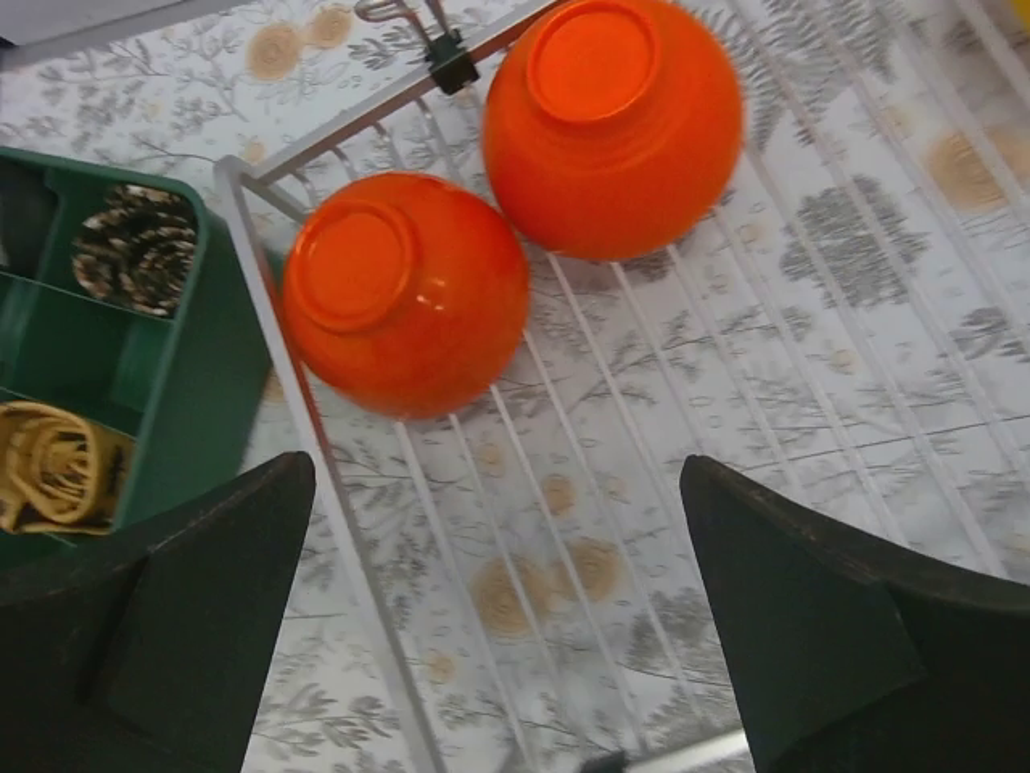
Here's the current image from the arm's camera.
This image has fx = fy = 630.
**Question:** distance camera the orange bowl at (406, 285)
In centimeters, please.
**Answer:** 23 cm

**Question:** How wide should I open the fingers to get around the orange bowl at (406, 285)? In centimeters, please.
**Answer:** 10 cm

